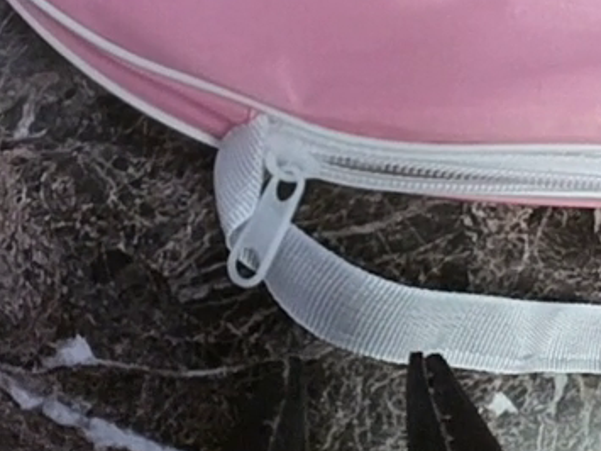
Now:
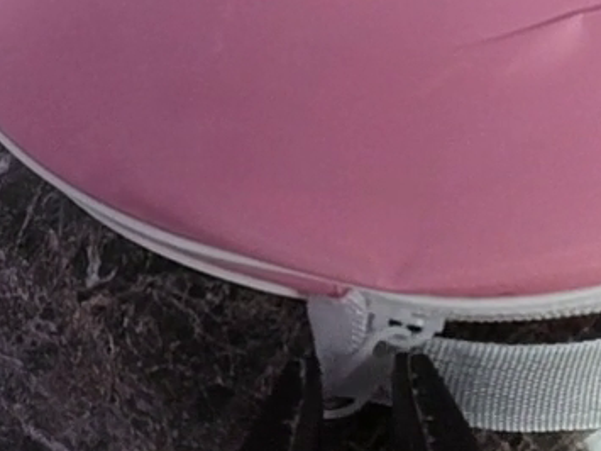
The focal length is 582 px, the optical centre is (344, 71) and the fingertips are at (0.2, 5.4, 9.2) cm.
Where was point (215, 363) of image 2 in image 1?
[122, 230]
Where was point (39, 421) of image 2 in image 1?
out of view
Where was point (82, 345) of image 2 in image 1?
out of view
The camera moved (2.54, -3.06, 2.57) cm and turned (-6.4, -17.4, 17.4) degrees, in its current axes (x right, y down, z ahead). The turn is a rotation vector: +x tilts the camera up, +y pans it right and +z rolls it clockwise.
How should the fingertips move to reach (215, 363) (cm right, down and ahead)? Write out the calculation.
Match in image 1: (122, 230)
Lens distortion: too large to triangulate
Estimated depth ≈ 10.7 cm
Right of the camera ≈ -2.6 cm
Down from the camera ≈ 6.0 cm
Offset = (right, down, depth) − fingertips = (-2.6, 6.0, 10.7) − (0.2, 5.4, 9.2) = (-2.8, 0.6, 1.5) cm
Is that point where the fingertips would close? maybe
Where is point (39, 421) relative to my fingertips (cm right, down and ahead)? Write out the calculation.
Match in image 1: out of view, so can't triangulate
Estimated depth ≈ 10.7 cm
Right of the camera ≈ -7.2 cm
Down from the camera ≈ 8.2 cm
Offset = (right, down, depth) − fingertips = (-7.2, 8.2, 10.7) − (0.2, 5.4, 9.2) = (-7.4, 2.8, 1.5) cm
Is that point where the fingertips would close? no
